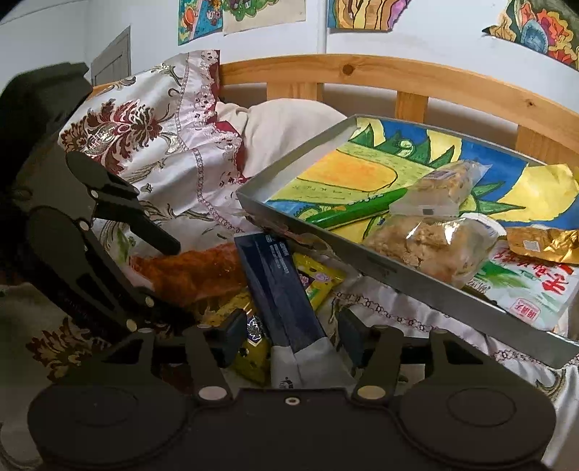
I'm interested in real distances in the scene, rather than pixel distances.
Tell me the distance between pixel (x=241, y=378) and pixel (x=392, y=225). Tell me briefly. They're about 6.1 inches apart.
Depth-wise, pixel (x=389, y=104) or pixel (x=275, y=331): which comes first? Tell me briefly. The nearer one is pixel (x=275, y=331).
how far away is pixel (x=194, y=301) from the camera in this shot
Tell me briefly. The depth is 7.5 inches.
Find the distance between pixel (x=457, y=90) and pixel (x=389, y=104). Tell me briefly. About 4.5 inches.
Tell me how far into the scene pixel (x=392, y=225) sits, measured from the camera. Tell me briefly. It's roughly 8.0 inches from the lens.
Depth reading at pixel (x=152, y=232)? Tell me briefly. Somewhere near 8.2 inches.
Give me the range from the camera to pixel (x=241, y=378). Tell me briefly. Approximately 5.7 inches.
